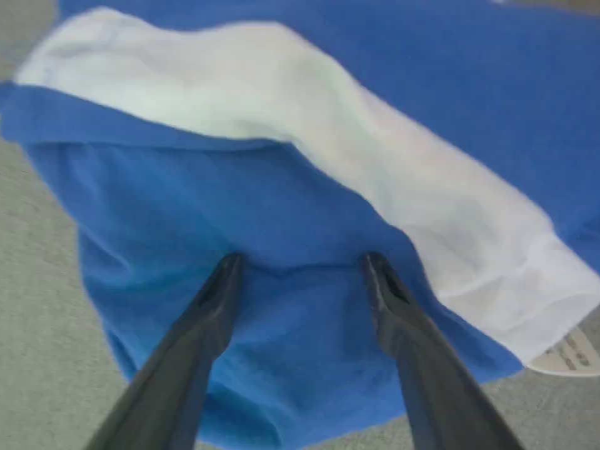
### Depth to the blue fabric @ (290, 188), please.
4.1 inches, roughly.

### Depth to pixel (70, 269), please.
6.4 inches, roughly.

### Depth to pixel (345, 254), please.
4.2 inches, roughly.

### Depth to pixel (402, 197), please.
4.0 inches, roughly.

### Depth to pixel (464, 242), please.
4.0 inches, roughly.

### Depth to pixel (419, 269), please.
4.2 inches, roughly.

